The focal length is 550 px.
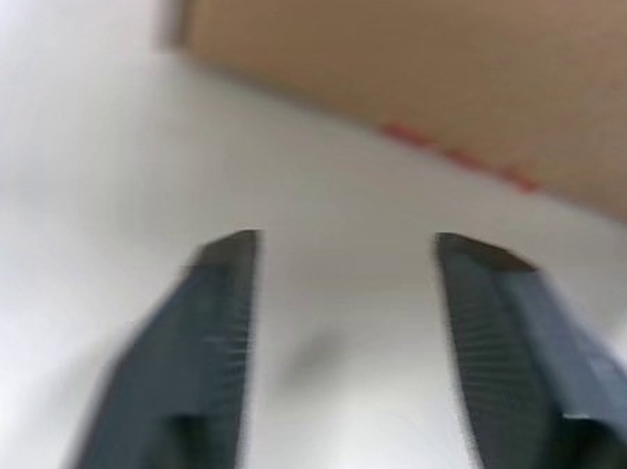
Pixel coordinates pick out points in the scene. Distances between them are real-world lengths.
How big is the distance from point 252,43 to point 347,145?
32 millimetres

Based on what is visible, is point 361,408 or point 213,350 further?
point 361,408

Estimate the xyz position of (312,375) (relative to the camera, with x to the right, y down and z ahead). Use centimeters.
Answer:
(0.0, 2.6, 10.4)

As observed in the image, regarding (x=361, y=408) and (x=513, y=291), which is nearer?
(x=513, y=291)

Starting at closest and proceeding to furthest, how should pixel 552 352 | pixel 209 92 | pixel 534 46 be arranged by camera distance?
pixel 552 352 < pixel 534 46 < pixel 209 92

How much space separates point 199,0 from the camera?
0.328 ft

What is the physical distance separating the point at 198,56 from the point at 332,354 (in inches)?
2.72

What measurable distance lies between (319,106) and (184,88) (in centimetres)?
3.0

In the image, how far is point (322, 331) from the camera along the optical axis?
0.353ft

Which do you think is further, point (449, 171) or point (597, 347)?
point (449, 171)

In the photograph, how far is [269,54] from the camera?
0.11 meters

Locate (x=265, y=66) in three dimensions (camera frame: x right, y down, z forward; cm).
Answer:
(-1.0, -3.5, 11.4)

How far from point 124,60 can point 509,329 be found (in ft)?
0.31

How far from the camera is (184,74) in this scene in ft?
0.39

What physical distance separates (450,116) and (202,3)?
0.06m

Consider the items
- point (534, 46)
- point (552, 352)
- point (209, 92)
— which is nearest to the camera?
point (552, 352)

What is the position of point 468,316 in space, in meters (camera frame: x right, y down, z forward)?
(0.023, 0.012, 0.082)

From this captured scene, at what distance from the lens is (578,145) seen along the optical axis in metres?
0.11

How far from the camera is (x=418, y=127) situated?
12.2 cm

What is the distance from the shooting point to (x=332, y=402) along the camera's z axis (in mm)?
104

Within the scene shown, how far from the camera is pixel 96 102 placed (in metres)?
0.11

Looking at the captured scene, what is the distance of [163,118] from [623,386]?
0.312 ft

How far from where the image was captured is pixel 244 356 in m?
0.08
